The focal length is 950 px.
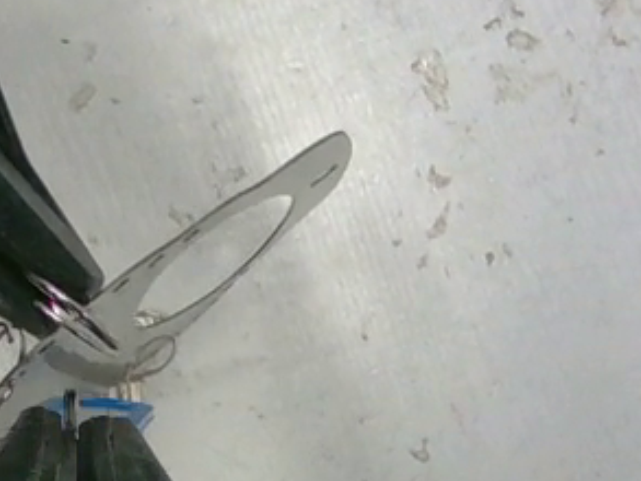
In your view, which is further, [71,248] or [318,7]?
[318,7]

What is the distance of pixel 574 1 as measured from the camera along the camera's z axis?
36.1 cm

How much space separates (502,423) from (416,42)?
0.14 m

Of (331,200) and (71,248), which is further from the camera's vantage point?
(331,200)

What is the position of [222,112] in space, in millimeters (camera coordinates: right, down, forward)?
(-36, -46, 345)

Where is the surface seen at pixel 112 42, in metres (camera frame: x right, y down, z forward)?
(-0.075, -0.072, 0.343)

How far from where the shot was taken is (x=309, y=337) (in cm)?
34.2

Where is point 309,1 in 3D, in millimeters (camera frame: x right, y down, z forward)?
(-6, -85, 352)

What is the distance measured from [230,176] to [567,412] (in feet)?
0.46

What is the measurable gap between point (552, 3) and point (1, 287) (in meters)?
0.26

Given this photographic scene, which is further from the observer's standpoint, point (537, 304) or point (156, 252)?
point (537, 304)

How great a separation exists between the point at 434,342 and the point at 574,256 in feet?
0.18

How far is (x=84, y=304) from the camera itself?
0.525 feet

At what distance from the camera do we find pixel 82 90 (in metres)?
0.34

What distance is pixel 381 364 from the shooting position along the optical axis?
1.128ft

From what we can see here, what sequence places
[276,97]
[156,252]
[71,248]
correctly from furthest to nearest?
[276,97] → [156,252] → [71,248]

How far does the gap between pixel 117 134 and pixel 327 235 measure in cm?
8.3

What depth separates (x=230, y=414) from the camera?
33.6cm

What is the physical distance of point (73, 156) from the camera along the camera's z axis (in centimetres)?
33.8

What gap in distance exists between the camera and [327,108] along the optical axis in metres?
0.35

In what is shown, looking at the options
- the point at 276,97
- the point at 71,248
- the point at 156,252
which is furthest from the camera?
the point at 276,97

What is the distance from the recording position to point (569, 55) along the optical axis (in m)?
0.36

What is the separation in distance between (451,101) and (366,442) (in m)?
0.12
